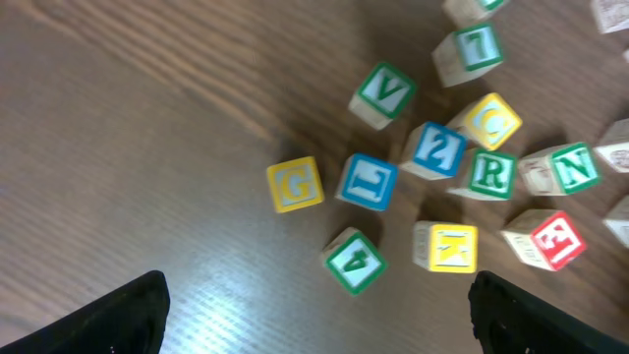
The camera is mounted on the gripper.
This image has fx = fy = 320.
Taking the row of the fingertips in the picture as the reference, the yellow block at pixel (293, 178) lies above it.
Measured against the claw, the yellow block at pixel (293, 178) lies left.
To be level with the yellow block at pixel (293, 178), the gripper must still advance 11 centimeters.
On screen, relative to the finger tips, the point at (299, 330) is lower.
